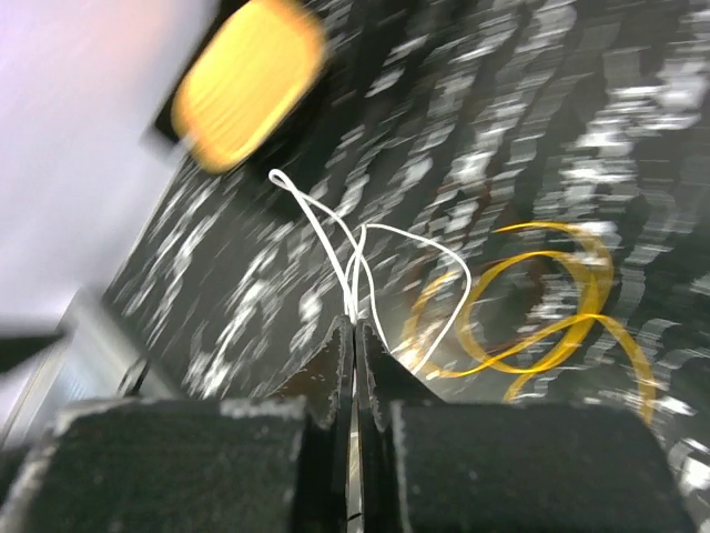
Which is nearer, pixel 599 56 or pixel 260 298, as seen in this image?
pixel 599 56

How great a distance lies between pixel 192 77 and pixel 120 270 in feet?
0.99

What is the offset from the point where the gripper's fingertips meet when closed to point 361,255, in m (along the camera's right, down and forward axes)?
(0.004, -0.036, 0.312)

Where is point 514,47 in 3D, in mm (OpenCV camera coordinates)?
(158, -229, 440)

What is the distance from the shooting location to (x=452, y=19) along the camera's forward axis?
1.566 feet

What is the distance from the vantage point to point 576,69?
40.8 centimetres

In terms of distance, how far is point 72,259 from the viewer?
64.9 centimetres

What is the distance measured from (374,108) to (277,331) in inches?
11.04

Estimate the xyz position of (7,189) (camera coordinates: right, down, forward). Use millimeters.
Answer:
(-447, -104, 544)

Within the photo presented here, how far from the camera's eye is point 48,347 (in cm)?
32.2

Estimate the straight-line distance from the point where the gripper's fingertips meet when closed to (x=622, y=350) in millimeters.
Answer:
298

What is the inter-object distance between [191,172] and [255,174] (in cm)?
12.3

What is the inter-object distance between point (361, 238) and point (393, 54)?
223 mm

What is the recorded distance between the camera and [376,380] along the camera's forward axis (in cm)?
8.9

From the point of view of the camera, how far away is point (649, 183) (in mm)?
363

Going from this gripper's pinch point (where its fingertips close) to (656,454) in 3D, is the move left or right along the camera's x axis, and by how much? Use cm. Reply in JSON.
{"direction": "right", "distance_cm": 2.4}

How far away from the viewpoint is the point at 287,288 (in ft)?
1.66

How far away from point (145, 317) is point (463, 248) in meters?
0.45

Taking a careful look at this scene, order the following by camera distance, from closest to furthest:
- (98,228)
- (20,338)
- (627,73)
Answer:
(20,338), (627,73), (98,228)

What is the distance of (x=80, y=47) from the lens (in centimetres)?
52.3

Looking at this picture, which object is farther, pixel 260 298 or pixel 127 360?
pixel 127 360

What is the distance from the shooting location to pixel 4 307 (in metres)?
0.62

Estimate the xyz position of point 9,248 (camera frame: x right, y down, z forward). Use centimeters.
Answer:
(-47.4, -3.1, 58.2)

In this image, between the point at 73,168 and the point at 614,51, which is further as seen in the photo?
the point at 73,168

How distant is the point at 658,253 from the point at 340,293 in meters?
0.30

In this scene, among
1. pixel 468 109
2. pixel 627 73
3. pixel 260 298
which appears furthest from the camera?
pixel 260 298

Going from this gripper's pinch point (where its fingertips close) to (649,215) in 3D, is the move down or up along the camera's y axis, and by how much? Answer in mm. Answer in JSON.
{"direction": "up", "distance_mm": 65}
